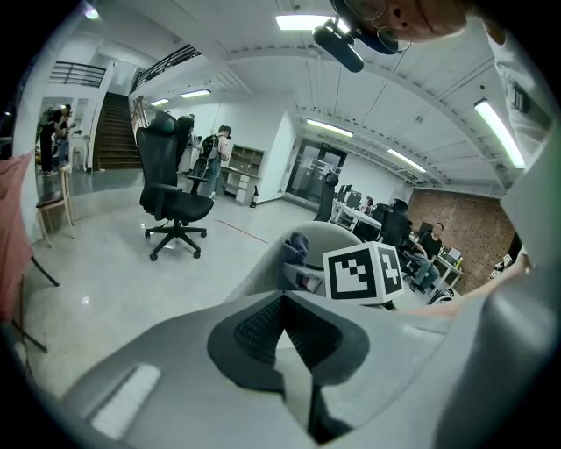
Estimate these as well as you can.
Please tell me the depth of the surface at (301,211) as seen from the camera. Measure in feet. A rough figure will do. About 13 feet.
What's the distance from my viewpoint to the surface at (223,269) (feet)? A rough figure will do. About 3 feet.
Is the surface at (277,162) at less than 20 feet from the camera? True or false? True.
Does the surface at (200,120) or the surface at (362,187) sit farther from the camera? The surface at (362,187).
